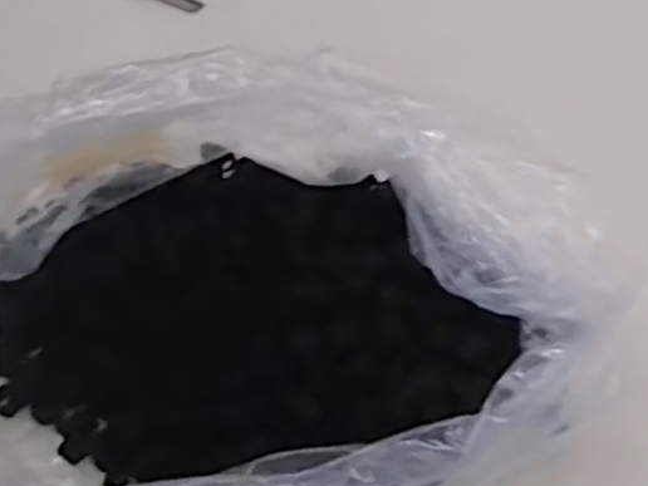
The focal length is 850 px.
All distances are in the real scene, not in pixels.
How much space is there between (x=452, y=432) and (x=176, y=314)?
7.22 inches

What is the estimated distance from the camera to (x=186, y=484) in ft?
1.12

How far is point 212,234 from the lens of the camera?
1.578 feet

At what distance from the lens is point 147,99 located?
1.407 feet

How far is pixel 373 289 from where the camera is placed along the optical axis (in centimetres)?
44.3

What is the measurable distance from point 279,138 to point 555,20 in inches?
12.24

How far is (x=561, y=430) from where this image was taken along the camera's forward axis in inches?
13.82

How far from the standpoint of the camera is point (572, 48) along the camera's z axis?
0.67 meters

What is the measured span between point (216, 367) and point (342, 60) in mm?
163

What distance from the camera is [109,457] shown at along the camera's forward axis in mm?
423

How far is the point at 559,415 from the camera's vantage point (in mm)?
352

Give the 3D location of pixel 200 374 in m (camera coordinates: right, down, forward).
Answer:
(-0.057, 0.064, 0.428)

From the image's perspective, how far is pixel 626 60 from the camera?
2.182 feet

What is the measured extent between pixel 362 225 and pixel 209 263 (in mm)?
84

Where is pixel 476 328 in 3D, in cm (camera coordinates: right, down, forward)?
(7.9, 4.3, 42.5)

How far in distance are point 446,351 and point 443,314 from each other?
2.0 centimetres

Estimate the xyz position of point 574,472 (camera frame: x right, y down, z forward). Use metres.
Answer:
(0.119, 0.109, 0.389)

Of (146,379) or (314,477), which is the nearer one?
(314,477)

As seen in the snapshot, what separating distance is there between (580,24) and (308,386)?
42.4 cm
